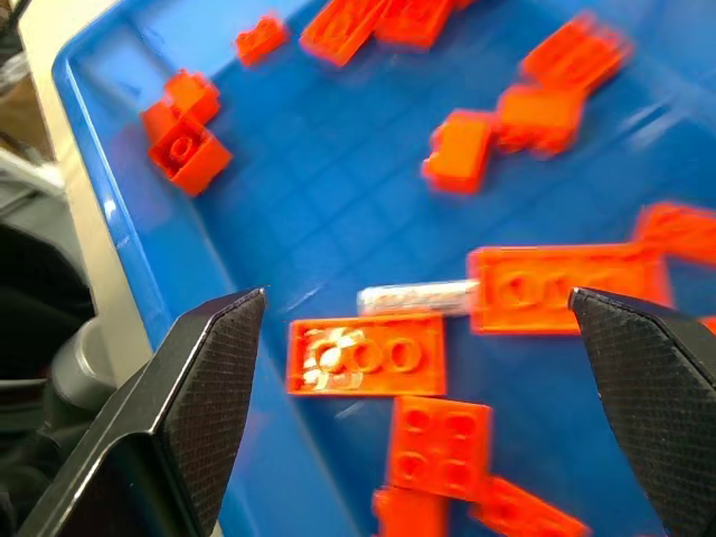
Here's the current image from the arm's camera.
Q: How long is it, the long orange brick at (367, 356) in centimetres? A rough figure will do. Just the number.
A: 6
Q: How far should the jaws open to grab the long orange brick at (367, 356) in centimetres? A rough figure will do. Just the number.
A: 3
Q: Measure the long orange brick at (367, 356) to the battery at (414, 298), straight line. I need it in centimetres. A rough figure will do. Just the number.
A: 3
